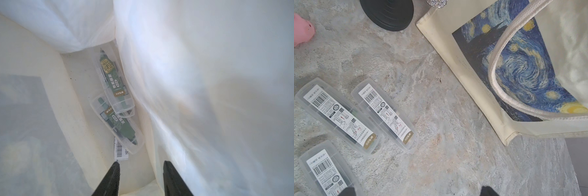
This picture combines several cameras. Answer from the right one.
I'm teleoperating. How do I nudge the gripper in its own frame to get to the pink pig toy at (296, 30) in cm? Just the number. Use signs: + is left and up and forward. (+16.9, +4.6, +19.4)
How deep is the microphone stand at (386, 2) relative to the fingertips, in the gripper's pointing direction in cm? Just the number. 31.9
right of the claw: the microphone stand at (386, 2)? nope
